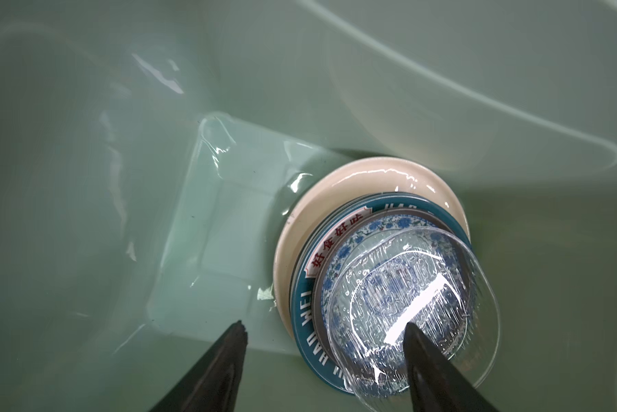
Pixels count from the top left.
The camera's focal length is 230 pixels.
Seen from the gripper's frame, the fingertips reach the plastic bin at [106, 143] by moving 11.8 centimeters left, 5.8 centimeters up and 6.2 centimeters forward.
